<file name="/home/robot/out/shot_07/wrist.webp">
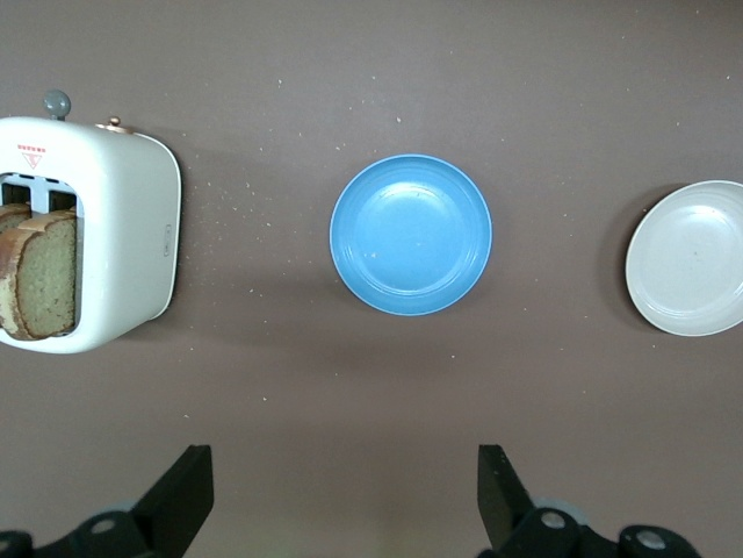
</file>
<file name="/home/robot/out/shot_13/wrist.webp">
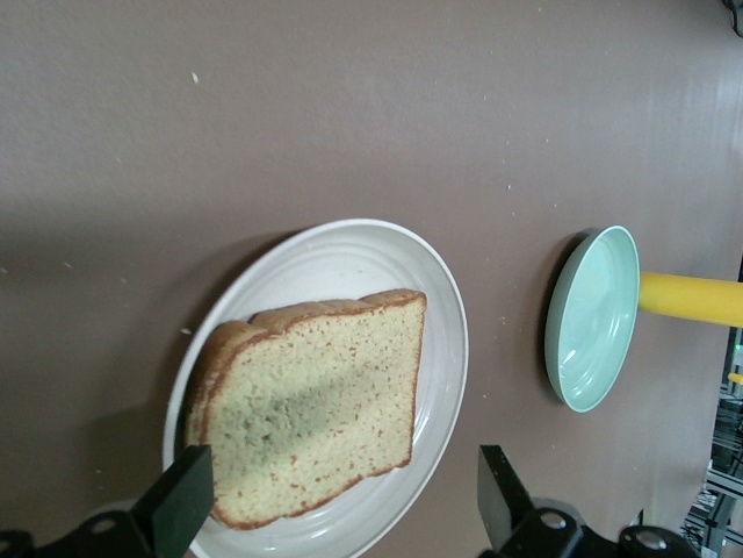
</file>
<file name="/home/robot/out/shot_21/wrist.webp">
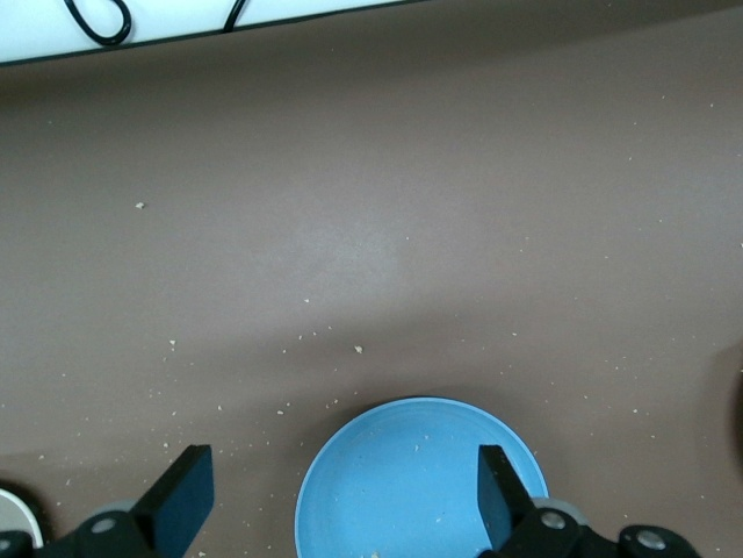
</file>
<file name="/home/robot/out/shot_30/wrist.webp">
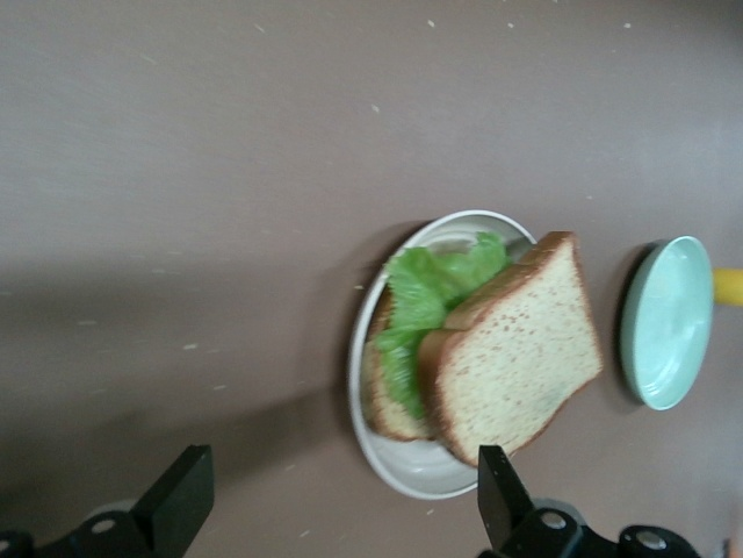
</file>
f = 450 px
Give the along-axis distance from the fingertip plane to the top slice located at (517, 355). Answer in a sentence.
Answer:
It's 11.7 cm.
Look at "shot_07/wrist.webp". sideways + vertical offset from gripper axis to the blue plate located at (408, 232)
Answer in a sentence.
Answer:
I'd say 5.2 cm right and 9.0 cm up.
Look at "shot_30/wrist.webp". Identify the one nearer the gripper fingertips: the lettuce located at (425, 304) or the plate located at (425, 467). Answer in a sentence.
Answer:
It's the lettuce.
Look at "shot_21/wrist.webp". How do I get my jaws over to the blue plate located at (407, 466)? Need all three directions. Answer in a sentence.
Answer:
Travel 3.5 cm right, 10.3 cm down and 19.0 cm forward.
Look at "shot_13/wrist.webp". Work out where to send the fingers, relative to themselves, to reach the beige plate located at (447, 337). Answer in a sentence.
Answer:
Travel 5.9 cm right, 1.3 cm up and 14.5 cm forward.
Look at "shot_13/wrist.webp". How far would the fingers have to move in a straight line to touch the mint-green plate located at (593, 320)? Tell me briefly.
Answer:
Close to 43.4 cm.
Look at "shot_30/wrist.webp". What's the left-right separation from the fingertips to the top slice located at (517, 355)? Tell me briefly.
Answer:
Roughly 9.8 cm right.
